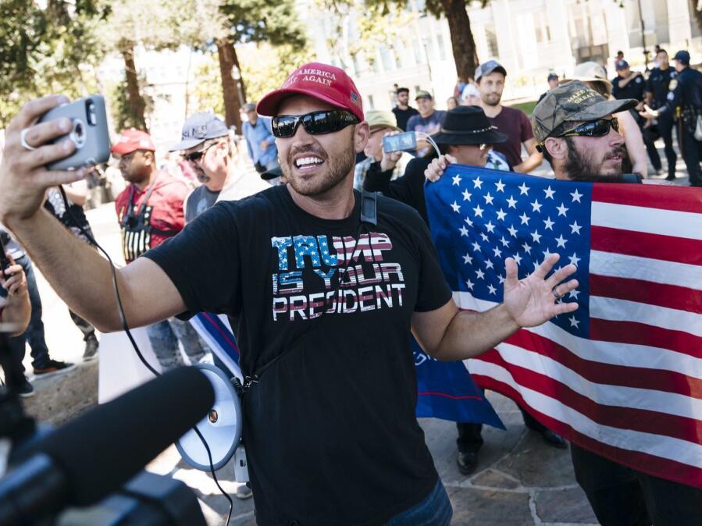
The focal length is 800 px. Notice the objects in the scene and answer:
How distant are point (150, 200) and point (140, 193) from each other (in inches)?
10.6

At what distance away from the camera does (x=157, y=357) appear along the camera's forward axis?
6.42 metres

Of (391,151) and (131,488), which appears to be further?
(391,151)

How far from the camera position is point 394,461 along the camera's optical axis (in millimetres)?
2530

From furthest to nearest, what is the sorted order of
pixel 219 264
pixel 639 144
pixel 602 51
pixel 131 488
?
1. pixel 602 51
2. pixel 639 144
3. pixel 219 264
4. pixel 131 488

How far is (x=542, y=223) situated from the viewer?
3740mm

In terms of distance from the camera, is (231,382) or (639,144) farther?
(639,144)

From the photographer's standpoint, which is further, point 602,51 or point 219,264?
point 602,51

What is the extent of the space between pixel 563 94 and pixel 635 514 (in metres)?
1.89

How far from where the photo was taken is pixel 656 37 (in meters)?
56.1

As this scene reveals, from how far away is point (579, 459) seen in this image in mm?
3590

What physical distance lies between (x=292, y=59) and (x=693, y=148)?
1681 inches

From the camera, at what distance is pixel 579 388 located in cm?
363

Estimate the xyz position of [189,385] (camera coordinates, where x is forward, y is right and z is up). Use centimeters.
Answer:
(118, -24, -18)

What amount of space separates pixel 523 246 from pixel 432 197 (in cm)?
73

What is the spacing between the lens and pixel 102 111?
1.61 metres

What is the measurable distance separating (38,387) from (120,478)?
243 inches

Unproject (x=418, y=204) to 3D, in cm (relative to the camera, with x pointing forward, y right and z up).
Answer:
(472, 40, 35)

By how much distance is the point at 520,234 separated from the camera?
12.7ft

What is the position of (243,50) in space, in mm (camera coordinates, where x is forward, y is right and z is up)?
(58983, -7921, 15662)

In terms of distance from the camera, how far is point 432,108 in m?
13.6

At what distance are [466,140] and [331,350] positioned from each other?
291 centimetres

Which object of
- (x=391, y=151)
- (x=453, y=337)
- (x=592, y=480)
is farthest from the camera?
(x=391, y=151)
